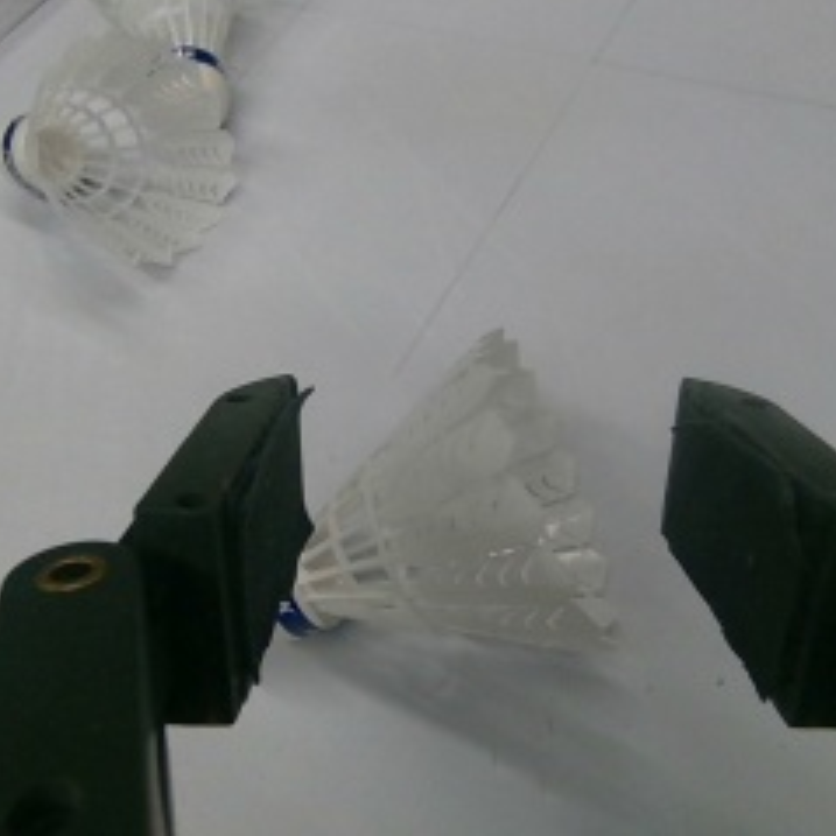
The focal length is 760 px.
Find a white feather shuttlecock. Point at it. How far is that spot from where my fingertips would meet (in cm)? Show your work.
Where the fingertips would meet: pixel (485, 460), depth: about 11.2 cm
White feather shuttlecock: pixel (120, 145), depth: about 24.9 cm
Ahead = object depth - fingertip depth = 24.9 - 11.2 = 13.7 cm
Right of the fingertips: about -10.9 cm
Down from the fingertips: about -9.6 cm
Distance = sqrt(ahead^2 + right^2 + down^2) = sqrt(13.7^2 + (-10.9)^2 + (-9.6)^2) = 20.0 cm
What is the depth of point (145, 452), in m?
0.20
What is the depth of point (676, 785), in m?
0.14
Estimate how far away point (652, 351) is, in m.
0.19
